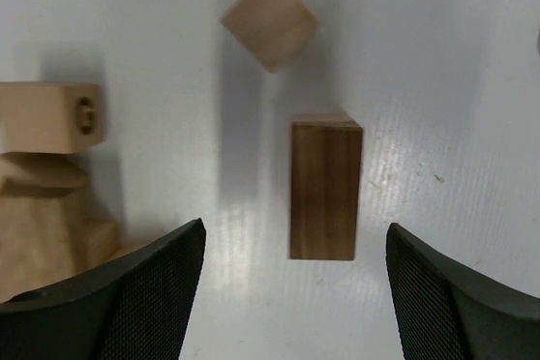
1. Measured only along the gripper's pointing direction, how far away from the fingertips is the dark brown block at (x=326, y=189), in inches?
0.7 inches.
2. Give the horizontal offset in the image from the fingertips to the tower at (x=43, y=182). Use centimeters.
Left 11.6 centimeters.
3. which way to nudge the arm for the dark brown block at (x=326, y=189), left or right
Right.
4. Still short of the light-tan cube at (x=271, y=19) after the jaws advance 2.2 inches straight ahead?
Yes.
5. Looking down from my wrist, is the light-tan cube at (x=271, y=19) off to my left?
Yes.
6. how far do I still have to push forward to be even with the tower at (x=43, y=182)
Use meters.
0.027 meters.
